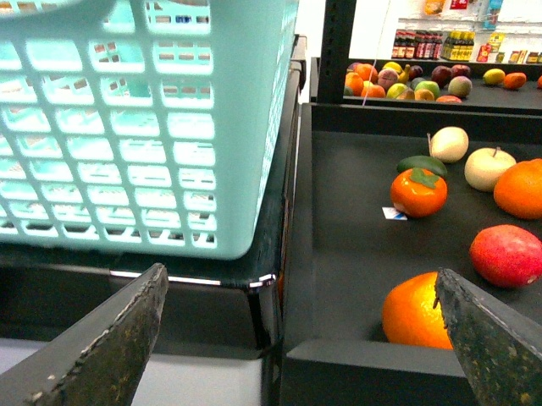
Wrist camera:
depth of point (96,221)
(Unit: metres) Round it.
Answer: 0.20 m
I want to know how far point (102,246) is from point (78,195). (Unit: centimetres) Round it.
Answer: 4 cm
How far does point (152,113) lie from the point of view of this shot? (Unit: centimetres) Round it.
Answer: 16 cm
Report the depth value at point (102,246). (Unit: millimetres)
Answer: 206 mm
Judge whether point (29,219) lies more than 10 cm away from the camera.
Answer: Yes
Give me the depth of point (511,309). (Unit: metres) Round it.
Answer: 0.08 m
